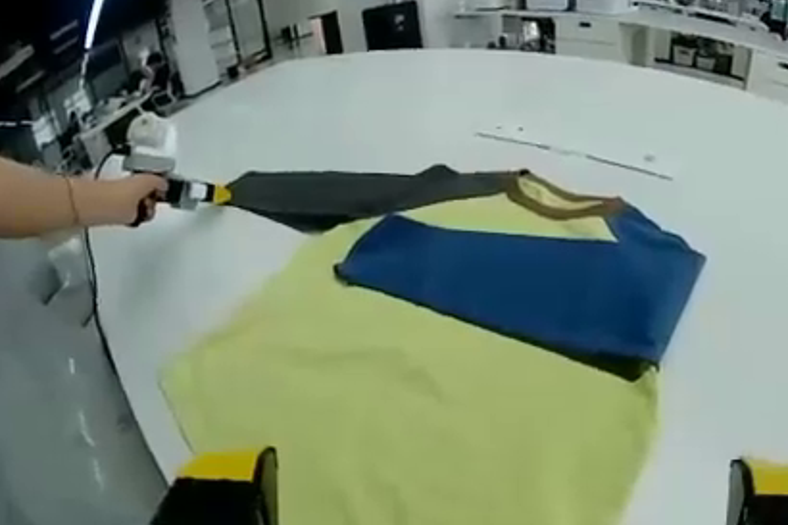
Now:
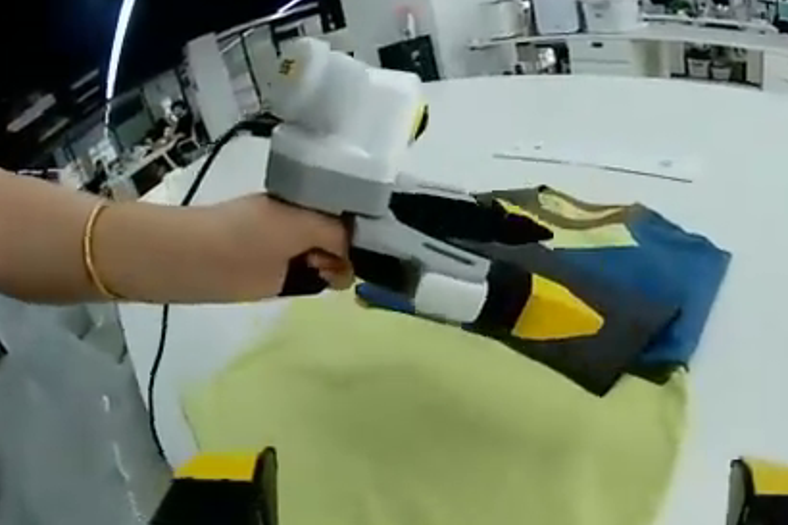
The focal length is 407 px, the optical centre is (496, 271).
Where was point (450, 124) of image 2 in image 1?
[430, 96]
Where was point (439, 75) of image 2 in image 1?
[421, 42]
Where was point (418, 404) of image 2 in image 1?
[396, 388]
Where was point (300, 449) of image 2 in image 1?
[280, 429]
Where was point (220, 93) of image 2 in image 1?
[198, 46]
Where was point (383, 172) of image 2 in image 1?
moved
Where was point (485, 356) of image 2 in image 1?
[461, 342]
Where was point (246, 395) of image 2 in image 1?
[224, 371]
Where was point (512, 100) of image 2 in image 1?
[493, 77]
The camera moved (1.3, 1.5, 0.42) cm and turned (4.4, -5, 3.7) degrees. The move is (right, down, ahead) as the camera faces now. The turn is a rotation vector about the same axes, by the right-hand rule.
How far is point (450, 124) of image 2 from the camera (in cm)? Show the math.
In image 1: (430, 96)
Lens distortion: too large to triangulate
Depth ~ 80.4 cm
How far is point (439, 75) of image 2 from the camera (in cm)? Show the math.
In image 1: (421, 42)
Lens distortion: too large to triangulate
Depth ~ 260.2 cm
